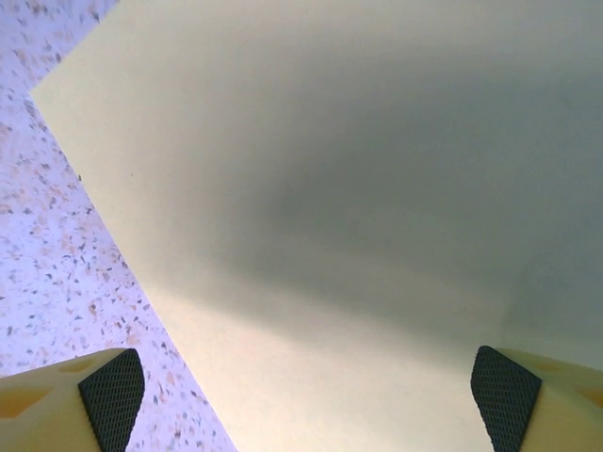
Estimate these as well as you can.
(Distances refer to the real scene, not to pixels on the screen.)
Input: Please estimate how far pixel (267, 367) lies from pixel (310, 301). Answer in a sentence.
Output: The estimated distance from pixel (310, 301) to pixel (267, 367) is 2.9 cm.
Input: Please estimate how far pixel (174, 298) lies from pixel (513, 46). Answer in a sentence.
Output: The estimated distance from pixel (513, 46) to pixel (174, 298) is 12.7 cm.
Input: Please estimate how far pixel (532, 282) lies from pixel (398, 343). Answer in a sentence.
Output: The estimated distance from pixel (398, 343) to pixel (532, 282) is 4.1 cm.
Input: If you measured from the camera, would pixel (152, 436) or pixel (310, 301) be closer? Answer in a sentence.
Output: Of pixel (152, 436) and pixel (310, 301), the camera is closer to pixel (310, 301).
